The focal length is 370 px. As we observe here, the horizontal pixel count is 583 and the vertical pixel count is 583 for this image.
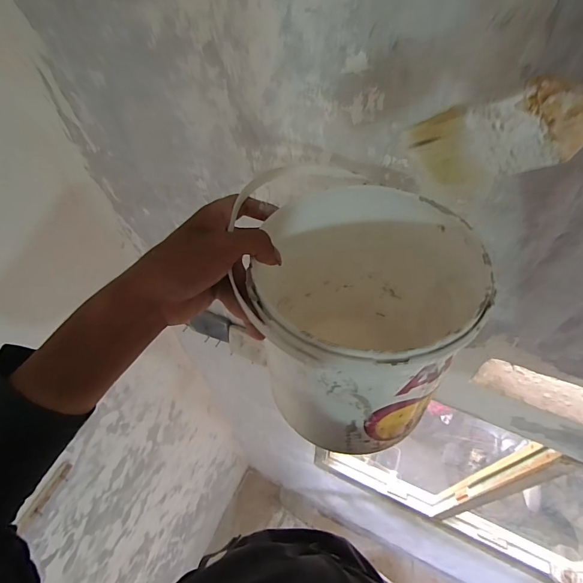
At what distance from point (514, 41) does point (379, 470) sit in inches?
57.59

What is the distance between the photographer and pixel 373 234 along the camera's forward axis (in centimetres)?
36.6

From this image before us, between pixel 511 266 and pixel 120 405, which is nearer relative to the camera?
pixel 511 266

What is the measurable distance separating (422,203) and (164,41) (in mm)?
306

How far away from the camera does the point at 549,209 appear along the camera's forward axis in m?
0.339

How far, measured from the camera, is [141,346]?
0.916ft

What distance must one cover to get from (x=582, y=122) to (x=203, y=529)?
88.17 inches

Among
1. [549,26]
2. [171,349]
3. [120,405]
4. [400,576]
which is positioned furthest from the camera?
[400,576]

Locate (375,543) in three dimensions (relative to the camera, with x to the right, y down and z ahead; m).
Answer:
(0.458, 1.366, 1.995)

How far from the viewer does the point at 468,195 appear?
1.184 ft

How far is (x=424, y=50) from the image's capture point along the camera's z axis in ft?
0.935

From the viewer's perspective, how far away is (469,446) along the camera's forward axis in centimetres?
217.9

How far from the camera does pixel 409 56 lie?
29.3cm

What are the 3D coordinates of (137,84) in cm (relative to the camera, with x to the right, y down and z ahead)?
(-18.0, -24.2, 42.8)

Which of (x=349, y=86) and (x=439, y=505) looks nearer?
(x=349, y=86)

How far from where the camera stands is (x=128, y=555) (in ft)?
4.100

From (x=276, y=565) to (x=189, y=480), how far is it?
127.1 cm

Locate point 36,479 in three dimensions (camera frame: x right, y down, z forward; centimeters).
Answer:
(-21.3, 15.7, 30.6)

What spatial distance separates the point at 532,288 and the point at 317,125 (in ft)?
0.964

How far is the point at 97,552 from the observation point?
1.079 metres

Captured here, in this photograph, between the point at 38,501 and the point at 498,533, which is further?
the point at 498,533

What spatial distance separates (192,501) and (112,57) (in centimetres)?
169.7

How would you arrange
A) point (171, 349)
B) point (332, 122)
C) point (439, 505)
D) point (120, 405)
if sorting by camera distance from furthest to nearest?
1. point (439, 505)
2. point (171, 349)
3. point (120, 405)
4. point (332, 122)
